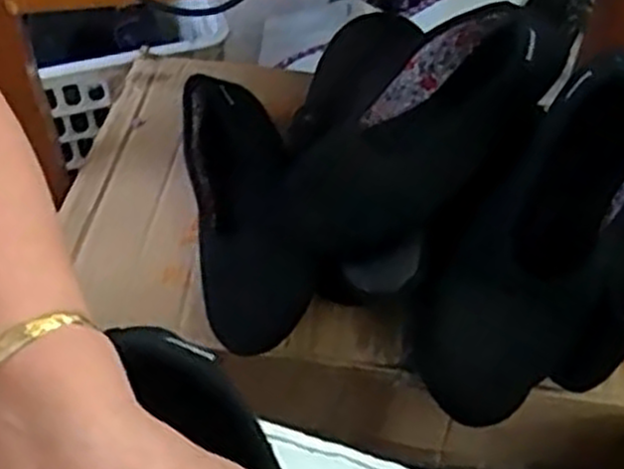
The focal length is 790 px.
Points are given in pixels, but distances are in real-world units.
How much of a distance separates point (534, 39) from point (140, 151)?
0.366 m

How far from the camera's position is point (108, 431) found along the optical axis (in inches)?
11.58

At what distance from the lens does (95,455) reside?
0.291m

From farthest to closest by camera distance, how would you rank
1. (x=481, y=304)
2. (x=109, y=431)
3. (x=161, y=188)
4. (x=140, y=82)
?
(x=140, y=82)
(x=161, y=188)
(x=481, y=304)
(x=109, y=431)

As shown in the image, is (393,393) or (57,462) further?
(393,393)

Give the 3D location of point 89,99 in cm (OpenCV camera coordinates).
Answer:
(-24.3, -14.9, 86.2)

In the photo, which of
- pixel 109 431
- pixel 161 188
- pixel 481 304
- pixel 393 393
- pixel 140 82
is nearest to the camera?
pixel 109 431

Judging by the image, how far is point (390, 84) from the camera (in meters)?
0.579

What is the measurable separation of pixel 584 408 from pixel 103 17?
67.5 centimetres

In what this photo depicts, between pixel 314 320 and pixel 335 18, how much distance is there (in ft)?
2.195

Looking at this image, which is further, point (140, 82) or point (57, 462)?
point (140, 82)

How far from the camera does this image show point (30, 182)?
0.363m

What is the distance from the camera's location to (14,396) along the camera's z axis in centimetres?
30.6

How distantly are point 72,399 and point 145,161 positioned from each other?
430mm

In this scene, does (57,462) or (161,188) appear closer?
(57,462)

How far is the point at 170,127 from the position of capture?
773mm

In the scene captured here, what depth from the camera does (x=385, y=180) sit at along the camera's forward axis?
1.851 feet

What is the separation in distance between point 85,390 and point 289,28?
3.242 ft

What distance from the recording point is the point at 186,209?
26.15 inches

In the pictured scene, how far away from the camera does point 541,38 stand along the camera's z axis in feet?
1.717

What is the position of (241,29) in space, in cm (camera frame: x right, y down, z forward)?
(-11.5, -33.5, 126.1)

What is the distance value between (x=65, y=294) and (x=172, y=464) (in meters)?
0.086

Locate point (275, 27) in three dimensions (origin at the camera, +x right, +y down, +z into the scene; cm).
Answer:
(-5.8, -32.9, 122.5)
